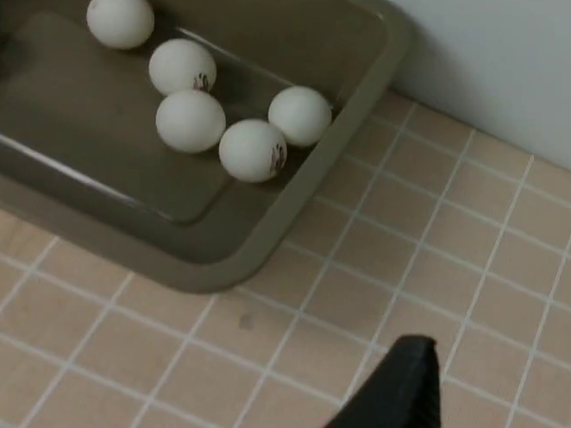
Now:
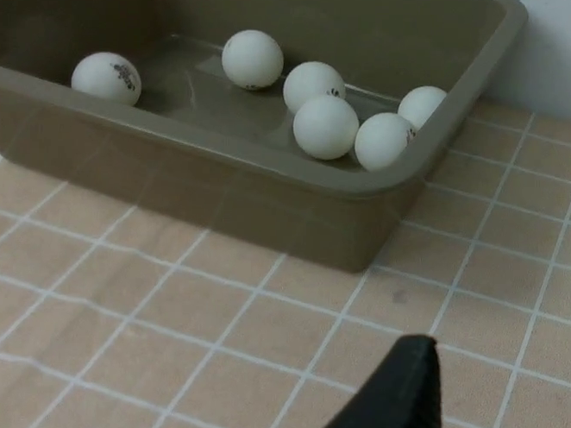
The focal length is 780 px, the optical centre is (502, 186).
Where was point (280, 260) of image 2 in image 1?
[131, 274]
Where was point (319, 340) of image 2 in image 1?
[165, 364]
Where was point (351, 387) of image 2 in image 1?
[189, 418]
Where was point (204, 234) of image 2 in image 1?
[57, 238]
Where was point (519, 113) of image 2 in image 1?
[400, 102]
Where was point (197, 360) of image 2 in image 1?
[49, 378]
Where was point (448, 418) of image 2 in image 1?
out of view
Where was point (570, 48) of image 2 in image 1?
[456, 60]
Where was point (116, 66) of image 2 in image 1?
out of view
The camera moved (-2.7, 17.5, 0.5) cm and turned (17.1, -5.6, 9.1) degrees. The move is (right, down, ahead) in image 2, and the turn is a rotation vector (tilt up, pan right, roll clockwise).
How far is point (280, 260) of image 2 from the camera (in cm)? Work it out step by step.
Same point in image 1: (131, 274)
Lens distortion: small
Without the rotation = (131, 274) rotated by (-17.1, 5.6, -9.1) degrees = (230, 573)
Parallax in y = 573 - 260 = 313 px
Pixels from centre = 573 - 186 = 387 px
Depth = (focal length × move down - pixels from centre × move ahead) / parallax = (780 × 17.5 - 387 × 0.5) / 313 = (13650 - 193.5) / 313 = 13456.5 / 313 = 43.0 cm
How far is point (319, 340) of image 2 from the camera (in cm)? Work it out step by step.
Same point in image 1: (165, 364)
Lens distortion: small
Without the rotation = (165, 364) rotated by (-17.1, 5.6, -9.1) degrees = (269, 675)
Parallax in y = 675 - 340 = 335 px
Pixels from centre = 675 - 186 = 489 px
Depth = (focal length × move down - pixels from centre × move ahead) / parallax = (780 × 17.5 - 489 × 0.5) / 335 = (13650 - 244.5) / 335 = 13405.5 / 335 = 40.0 cm
